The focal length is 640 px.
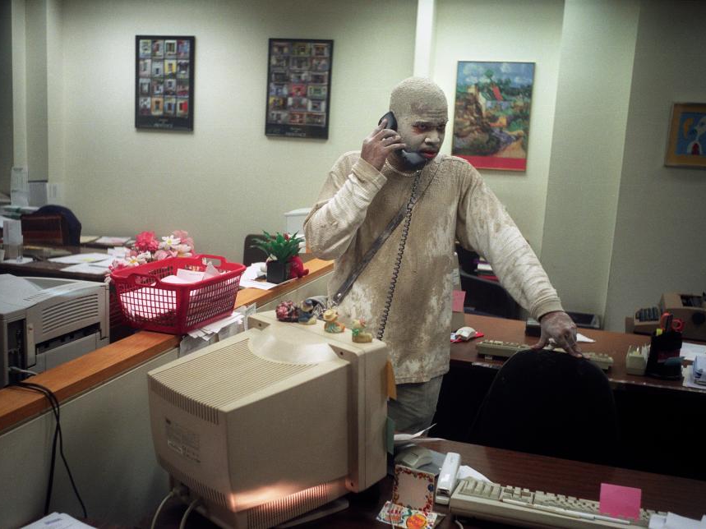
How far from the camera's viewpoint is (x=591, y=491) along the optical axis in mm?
1422

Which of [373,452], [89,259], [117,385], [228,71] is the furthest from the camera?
[228,71]

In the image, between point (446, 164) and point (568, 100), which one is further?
point (568, 100)

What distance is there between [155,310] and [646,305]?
11.3ft

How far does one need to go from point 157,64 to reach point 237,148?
953 millimetres

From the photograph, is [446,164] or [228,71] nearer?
[446,164]

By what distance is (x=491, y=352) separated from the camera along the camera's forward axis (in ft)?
7.97

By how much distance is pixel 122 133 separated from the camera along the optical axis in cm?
537

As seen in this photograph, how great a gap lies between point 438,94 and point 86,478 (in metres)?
1.26

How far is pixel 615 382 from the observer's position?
7.29 feet

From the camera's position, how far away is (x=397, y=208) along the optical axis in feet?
5.67

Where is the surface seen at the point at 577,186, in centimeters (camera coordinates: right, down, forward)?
(148, -52, 425)

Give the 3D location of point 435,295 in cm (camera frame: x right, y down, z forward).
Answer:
(22, 8, 174)

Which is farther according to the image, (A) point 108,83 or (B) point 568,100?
(A) point 108,83

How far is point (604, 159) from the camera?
13.8 ft

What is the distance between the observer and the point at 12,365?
1.52 metres

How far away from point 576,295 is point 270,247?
8.38 feet

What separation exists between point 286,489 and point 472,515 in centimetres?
39

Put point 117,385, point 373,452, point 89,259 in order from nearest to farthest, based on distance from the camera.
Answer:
1. point 373,452
2. point 117,385
3. point 89,259

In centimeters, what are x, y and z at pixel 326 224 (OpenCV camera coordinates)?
(-7, -10, 161)

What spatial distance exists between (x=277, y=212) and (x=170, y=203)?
95 cm

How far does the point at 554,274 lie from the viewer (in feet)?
14.4

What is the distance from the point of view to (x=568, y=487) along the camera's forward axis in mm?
1437
